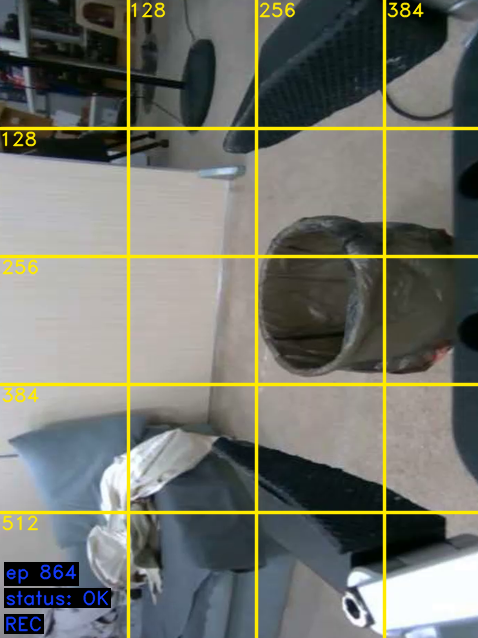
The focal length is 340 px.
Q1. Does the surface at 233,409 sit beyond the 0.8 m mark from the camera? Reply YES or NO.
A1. YES

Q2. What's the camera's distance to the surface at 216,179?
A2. 1.41 m

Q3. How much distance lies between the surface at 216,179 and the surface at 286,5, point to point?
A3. 0.57 m

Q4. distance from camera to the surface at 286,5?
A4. 1.06 m

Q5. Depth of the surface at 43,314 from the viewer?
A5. 1.39 m

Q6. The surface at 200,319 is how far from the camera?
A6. 1.56 m

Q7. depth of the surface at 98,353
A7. 1.48 m

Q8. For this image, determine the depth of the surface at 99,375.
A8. 1.51 m

